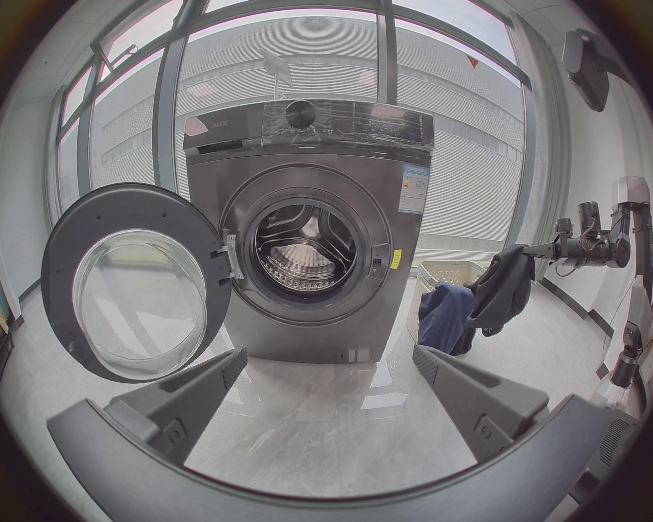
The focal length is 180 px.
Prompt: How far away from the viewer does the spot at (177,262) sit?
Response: approximately 27.7 cm

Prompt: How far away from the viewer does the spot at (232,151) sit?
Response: approximately 32.2 cm

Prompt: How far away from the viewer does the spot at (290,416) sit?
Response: approximately 45.5 cm

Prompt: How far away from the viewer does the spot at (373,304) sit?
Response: approximately 50.0 cm

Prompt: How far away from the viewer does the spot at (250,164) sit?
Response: approximately 33.9 cm

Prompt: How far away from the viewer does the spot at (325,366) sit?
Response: approximately 64.3 cm

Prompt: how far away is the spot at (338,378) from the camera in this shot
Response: approximately 59.8 cm

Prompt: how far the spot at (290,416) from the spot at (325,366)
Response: approximately 23.6 cm

